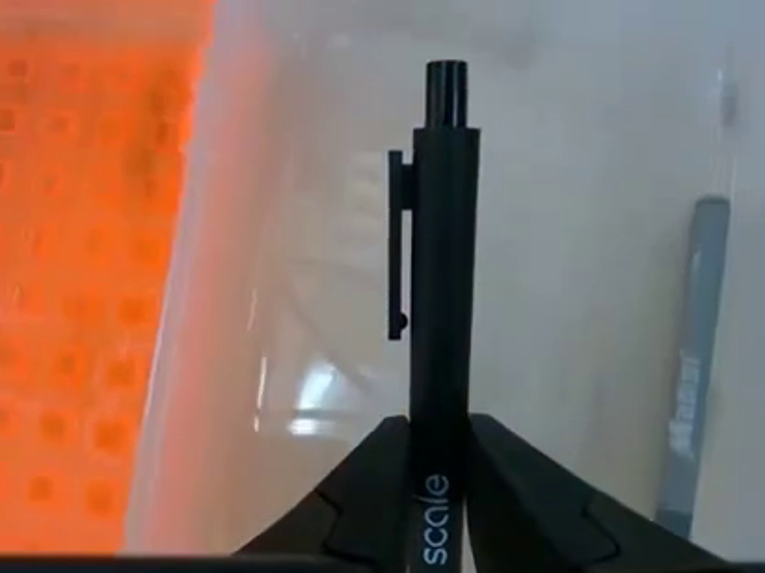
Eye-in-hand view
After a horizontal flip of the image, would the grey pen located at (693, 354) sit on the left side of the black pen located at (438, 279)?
yes
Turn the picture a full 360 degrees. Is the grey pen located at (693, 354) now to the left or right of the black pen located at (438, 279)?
right
